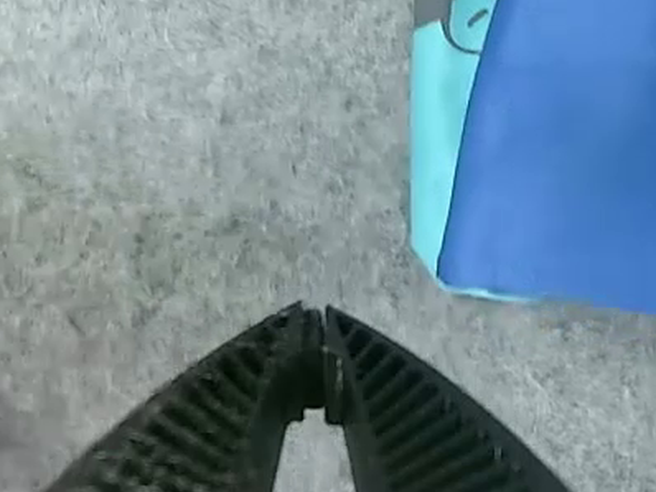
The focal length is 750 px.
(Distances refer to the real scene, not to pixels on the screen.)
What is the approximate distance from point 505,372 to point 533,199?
0.104m

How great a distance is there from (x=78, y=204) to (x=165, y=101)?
5.4cm

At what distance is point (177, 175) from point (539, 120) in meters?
0.149

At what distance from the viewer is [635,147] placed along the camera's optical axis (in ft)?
0.627

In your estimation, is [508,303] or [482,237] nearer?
[482,237]

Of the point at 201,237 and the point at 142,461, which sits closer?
the point at 142,461

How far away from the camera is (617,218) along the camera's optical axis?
0.632 ft

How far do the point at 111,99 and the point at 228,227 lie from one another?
67 millimetres

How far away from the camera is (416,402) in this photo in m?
0.110

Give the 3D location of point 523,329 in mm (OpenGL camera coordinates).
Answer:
(73, -31, -277)

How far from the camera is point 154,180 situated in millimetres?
293

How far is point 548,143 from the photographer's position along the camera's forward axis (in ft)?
0.640

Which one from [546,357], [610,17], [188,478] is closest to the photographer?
[188,478]

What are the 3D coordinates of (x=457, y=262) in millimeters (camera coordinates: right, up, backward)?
(35, -4, -200)

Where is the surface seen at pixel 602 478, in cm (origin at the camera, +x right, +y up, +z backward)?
(10.3, -8.7, -27.8)

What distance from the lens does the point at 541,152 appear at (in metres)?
0.195

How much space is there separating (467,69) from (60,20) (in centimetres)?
15.7

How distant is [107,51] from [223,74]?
46 mm

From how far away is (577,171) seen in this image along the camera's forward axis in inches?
7.63

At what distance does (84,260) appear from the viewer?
30.1cm

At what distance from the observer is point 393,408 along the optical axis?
0.354 ft

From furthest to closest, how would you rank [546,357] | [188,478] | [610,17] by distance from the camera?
[546,357] > [610,17] > [188,478]

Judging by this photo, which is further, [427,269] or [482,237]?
[427,269]
